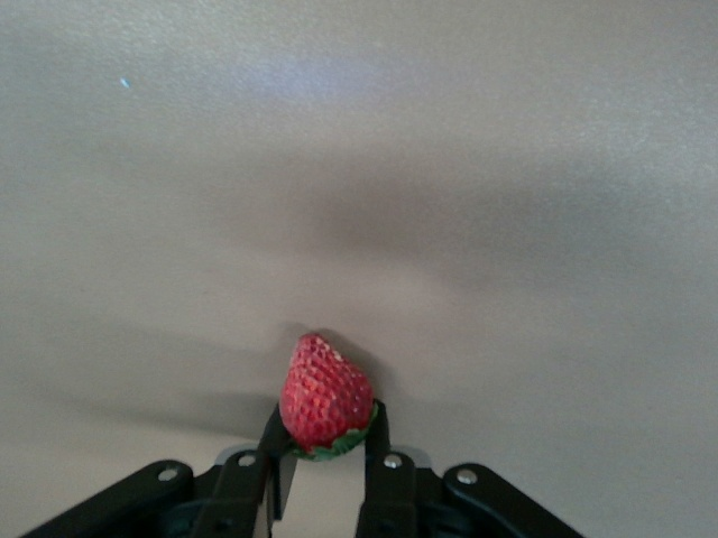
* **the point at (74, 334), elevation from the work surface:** 0cm
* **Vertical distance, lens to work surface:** 13cm
